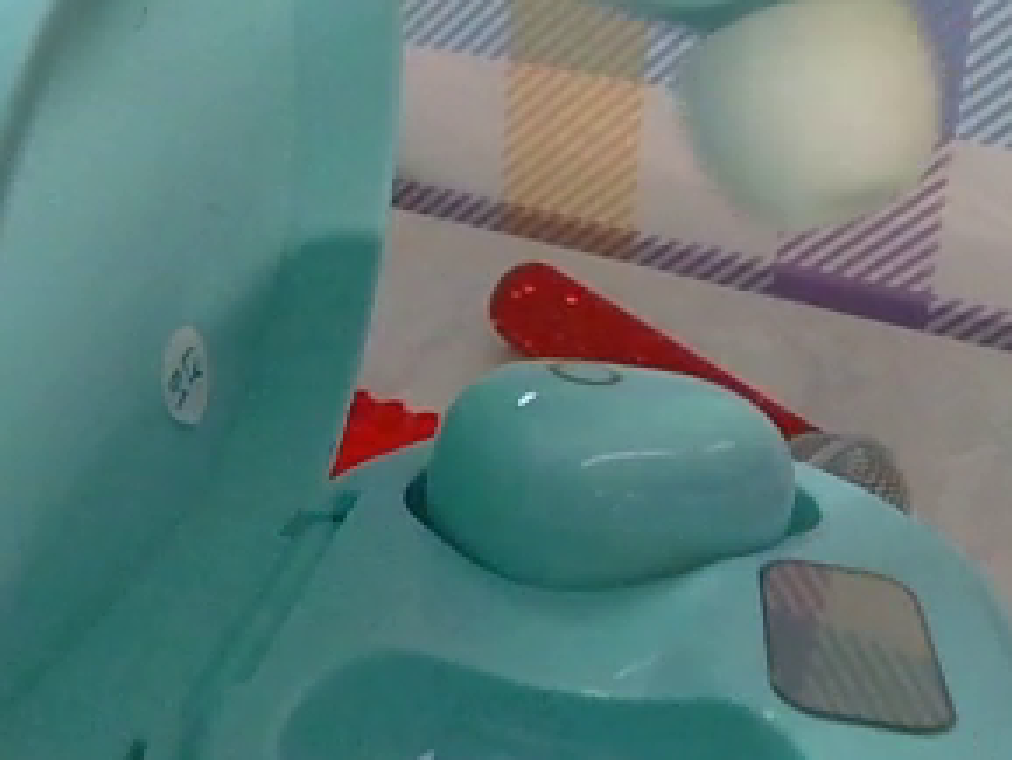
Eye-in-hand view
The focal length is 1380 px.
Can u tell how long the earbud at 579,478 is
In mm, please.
around 22 millimetres
